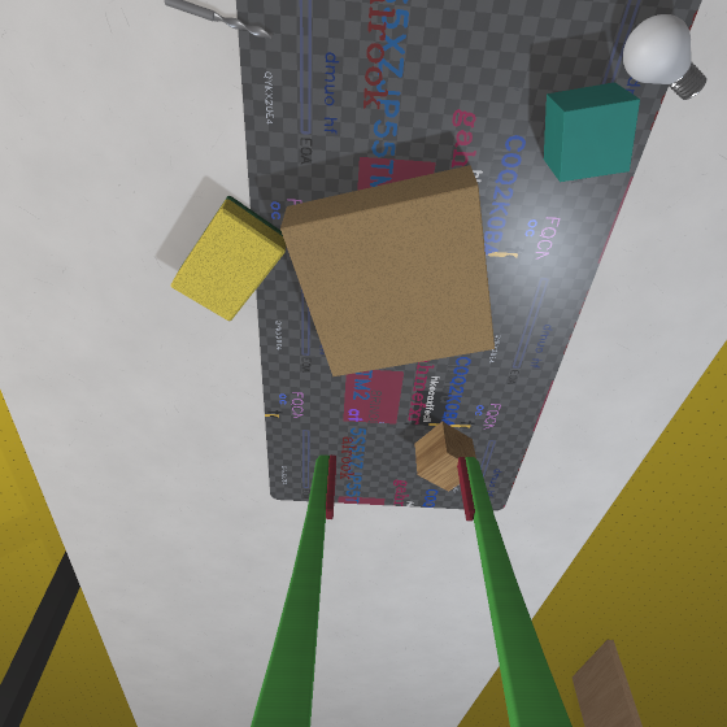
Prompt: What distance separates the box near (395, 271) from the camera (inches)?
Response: about 16.0 in

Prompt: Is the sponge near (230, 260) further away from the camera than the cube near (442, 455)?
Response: no

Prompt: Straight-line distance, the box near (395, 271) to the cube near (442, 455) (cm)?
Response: about 21.2 cm

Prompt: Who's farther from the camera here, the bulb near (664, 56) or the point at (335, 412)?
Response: the point at (335, 412)

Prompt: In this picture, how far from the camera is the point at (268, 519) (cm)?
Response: about 68.2 cm

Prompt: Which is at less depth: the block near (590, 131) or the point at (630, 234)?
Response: the block near (590, 131)

